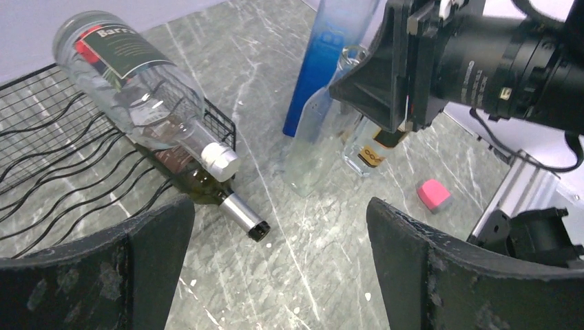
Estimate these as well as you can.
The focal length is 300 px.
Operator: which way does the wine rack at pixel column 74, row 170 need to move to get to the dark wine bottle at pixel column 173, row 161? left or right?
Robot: right
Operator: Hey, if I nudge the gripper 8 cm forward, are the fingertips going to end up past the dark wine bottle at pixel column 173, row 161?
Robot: nope
